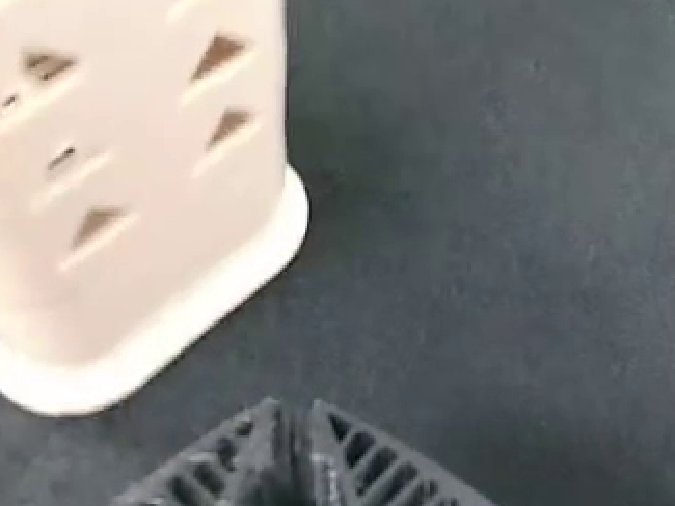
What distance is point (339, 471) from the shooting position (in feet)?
0.383

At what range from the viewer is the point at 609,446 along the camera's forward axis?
16.7 centimetres

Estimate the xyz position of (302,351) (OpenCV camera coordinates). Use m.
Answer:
(-0.007, 0.019, 0.176)

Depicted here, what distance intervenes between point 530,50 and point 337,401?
0.097m

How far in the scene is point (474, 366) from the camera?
175 millimetres

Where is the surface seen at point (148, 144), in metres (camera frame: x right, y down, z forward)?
(-0.027, -0.015, 0.135)

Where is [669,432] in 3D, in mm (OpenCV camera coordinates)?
(61, 33, 169)

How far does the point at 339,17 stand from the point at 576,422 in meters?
0.108

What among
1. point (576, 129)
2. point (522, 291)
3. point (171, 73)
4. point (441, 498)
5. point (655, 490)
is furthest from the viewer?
point (576, 129)

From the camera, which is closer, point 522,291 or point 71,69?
point 71,69

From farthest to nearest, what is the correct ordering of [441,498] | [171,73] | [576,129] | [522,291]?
1. [576,129]
2. [522,291]
3. [171,73]
4. [441,498]

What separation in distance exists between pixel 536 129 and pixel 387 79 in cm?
3.5

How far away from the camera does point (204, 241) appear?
0.540 feet

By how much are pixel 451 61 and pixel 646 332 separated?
0.250 feet

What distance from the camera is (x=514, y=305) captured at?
0.182 meters

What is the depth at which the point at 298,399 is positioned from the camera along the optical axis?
171 millimetres

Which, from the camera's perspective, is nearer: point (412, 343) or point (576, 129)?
point (412, 343)

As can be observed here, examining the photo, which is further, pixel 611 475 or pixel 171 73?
pixel 611 475

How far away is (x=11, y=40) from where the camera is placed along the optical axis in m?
0.106

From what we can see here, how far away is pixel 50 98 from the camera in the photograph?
11.6 cm

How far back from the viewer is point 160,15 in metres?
0.120

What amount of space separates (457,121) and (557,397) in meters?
0.066

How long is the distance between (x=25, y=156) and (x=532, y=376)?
0.327ft
